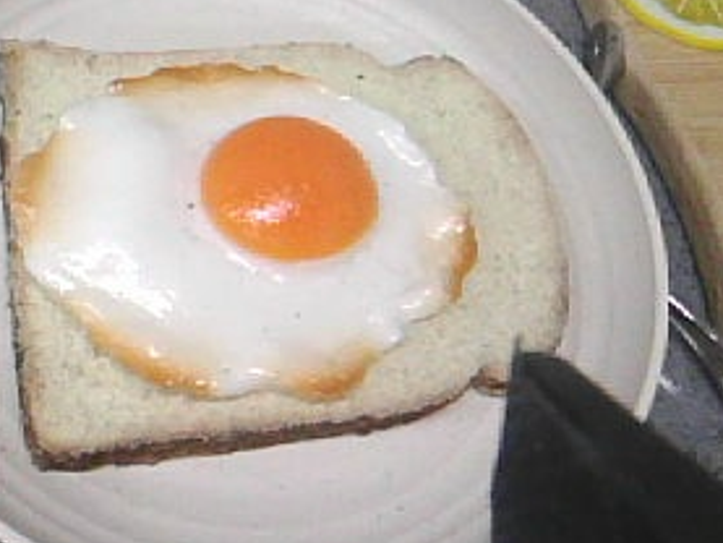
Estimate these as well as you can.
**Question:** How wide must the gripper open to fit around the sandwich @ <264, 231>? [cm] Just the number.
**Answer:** 13.5

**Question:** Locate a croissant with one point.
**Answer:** Not found.

